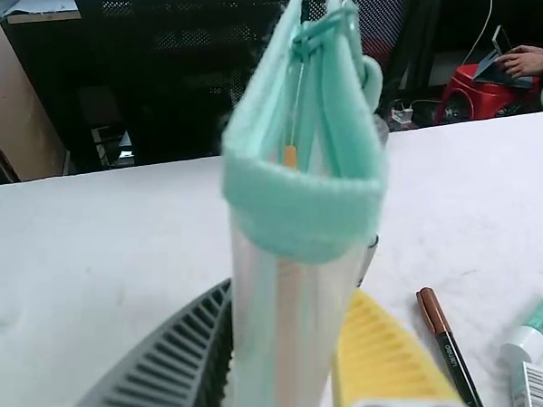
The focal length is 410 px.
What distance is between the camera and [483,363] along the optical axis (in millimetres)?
274

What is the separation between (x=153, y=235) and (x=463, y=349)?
0.906 ft

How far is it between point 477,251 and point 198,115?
45.7 cm

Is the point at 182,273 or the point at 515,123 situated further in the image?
the point at 515,123

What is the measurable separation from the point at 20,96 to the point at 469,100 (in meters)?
1.504

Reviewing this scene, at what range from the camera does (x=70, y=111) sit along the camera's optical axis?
139.3cm

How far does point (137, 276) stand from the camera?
13.58 inches

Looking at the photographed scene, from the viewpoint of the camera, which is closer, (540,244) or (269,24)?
(540,244)

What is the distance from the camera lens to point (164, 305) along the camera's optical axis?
1.043ft

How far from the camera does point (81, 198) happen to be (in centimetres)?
44.5

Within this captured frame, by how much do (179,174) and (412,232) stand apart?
0.261 metres

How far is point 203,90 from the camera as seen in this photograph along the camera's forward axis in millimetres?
629

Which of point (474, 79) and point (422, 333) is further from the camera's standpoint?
point (474, 79)

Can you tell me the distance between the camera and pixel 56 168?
1326 millimetres

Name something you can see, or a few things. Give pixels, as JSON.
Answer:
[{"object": "pouch", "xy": [301, 200]}]

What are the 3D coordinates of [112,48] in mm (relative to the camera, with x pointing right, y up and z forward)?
(-215, 209, 562)

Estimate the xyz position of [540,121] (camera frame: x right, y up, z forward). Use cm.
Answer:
(36.3, 11.1, 55.6)

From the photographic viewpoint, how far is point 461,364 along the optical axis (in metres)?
0.261
